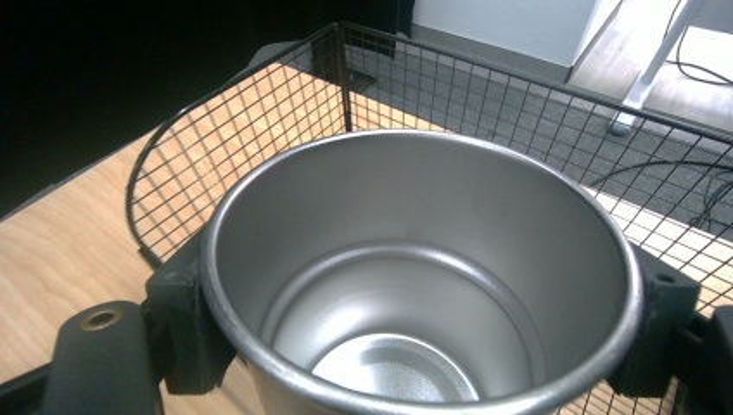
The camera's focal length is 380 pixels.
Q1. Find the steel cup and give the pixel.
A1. 415,286

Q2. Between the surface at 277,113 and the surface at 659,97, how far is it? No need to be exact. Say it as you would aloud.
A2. Sixty-three inches.

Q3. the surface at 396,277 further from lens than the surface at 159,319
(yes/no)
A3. Yes.

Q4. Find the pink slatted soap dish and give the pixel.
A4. Pink slatted soap dish not found.

